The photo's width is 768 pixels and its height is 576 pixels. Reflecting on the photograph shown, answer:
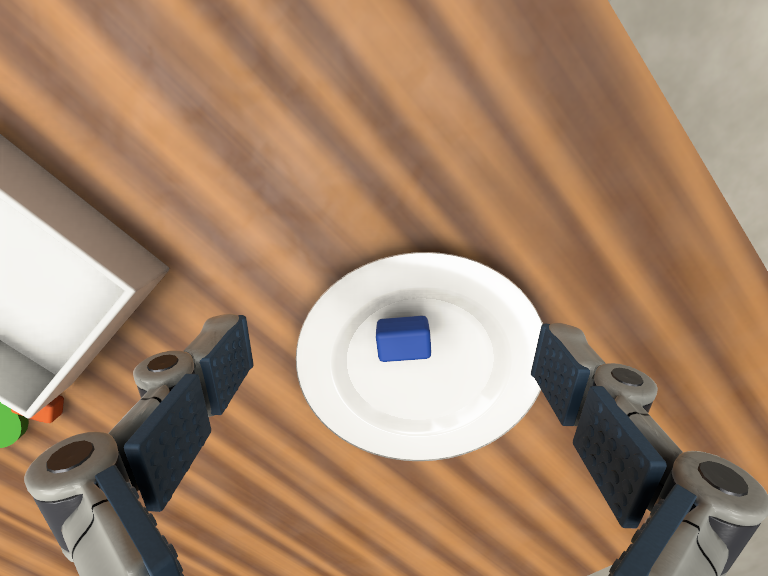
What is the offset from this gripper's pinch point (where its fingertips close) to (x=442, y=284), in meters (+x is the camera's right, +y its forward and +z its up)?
(0.041, 0.140, 0.023)

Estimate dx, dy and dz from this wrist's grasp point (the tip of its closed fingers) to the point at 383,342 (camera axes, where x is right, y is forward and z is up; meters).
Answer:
(-0.003, 0.129, -0.019)

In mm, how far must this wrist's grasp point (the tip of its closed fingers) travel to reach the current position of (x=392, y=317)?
163

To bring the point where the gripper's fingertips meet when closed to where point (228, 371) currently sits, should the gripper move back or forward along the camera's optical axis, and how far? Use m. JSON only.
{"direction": "back", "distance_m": 0.018}

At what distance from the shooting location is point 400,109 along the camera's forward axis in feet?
0.80

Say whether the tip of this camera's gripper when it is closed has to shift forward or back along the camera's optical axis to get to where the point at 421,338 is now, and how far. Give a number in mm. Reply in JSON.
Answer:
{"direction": "forward", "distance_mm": 126}

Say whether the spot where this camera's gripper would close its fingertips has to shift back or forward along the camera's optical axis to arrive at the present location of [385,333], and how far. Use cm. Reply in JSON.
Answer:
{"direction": "forward", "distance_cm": 12.8}

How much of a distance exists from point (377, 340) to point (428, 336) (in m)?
0.04

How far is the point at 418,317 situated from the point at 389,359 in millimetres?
39

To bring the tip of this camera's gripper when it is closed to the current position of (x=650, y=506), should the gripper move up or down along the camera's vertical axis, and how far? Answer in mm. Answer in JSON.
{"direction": "down", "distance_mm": 32}

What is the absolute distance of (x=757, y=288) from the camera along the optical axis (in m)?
0.29

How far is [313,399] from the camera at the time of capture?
326 millimetres

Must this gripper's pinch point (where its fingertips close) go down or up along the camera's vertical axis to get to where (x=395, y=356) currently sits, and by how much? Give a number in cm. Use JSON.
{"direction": "down", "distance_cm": 3.0}

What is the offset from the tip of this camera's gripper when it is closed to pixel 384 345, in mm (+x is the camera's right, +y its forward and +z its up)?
(-3, 130, -21)

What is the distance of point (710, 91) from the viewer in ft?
3.22

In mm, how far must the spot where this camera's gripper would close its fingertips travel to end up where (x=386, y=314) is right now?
161

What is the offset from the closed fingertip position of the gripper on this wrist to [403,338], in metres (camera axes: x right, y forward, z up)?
(0.011, 0.127, -0.016)

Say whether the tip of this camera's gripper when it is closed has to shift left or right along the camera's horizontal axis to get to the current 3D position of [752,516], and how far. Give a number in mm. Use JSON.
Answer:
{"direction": "right", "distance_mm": 65}

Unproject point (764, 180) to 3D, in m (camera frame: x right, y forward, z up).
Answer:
(1.107, 1.070, 0.313)

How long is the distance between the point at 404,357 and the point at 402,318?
3.0 cm
